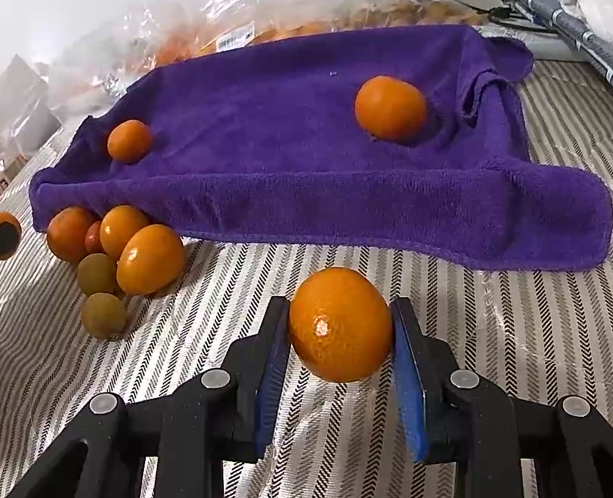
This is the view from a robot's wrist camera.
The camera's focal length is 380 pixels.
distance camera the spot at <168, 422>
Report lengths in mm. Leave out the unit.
67
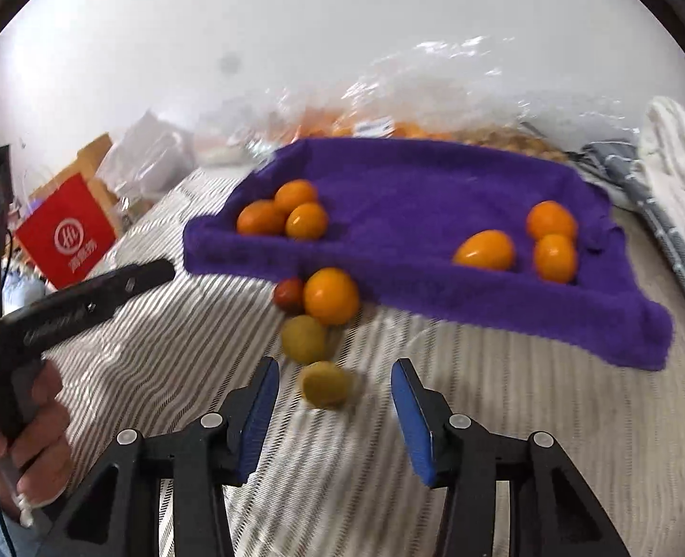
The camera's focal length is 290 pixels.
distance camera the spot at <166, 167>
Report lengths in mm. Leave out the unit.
495
